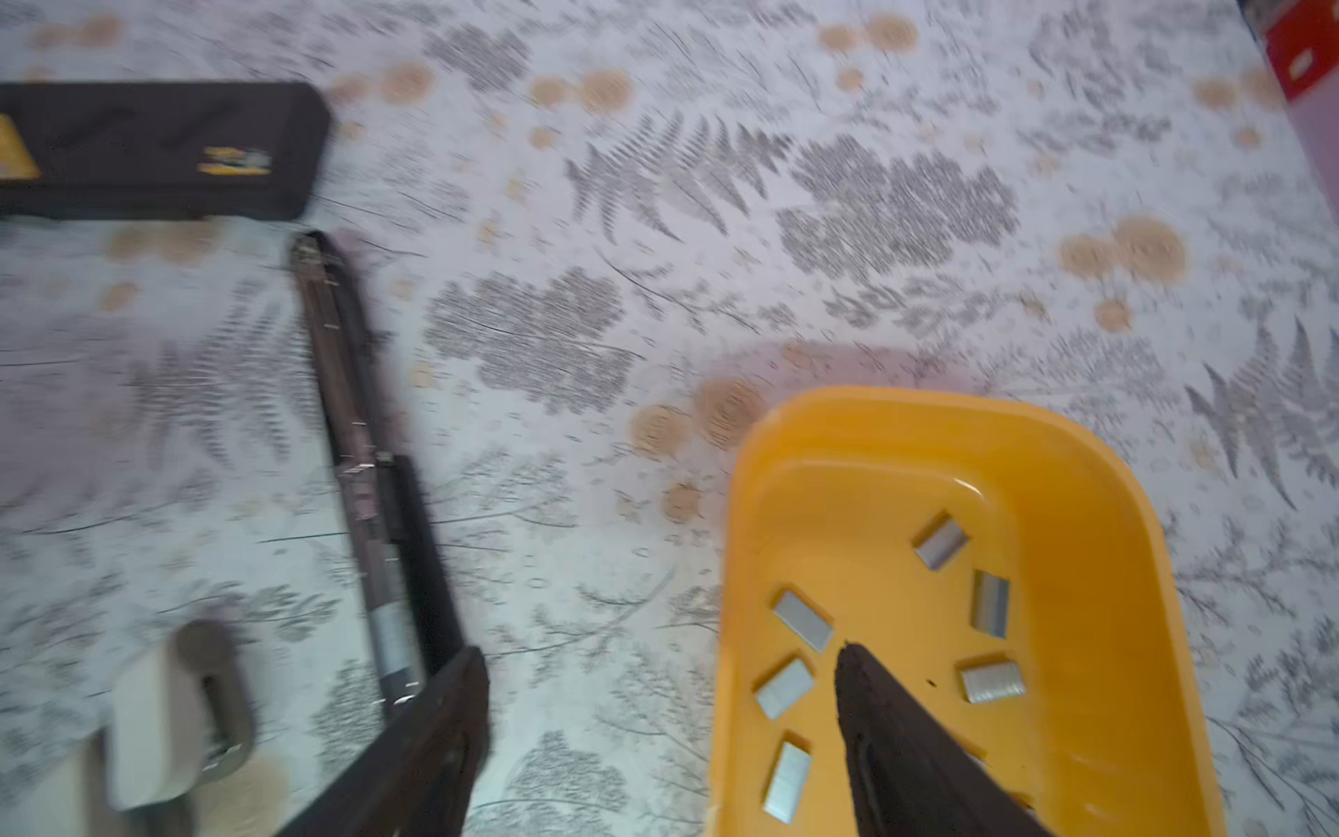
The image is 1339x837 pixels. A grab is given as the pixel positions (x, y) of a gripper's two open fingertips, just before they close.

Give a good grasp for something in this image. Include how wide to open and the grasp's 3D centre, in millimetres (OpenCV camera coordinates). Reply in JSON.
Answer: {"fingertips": [[306, 459], [448, 445]], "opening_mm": 78, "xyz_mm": [-155, 24, 256]}

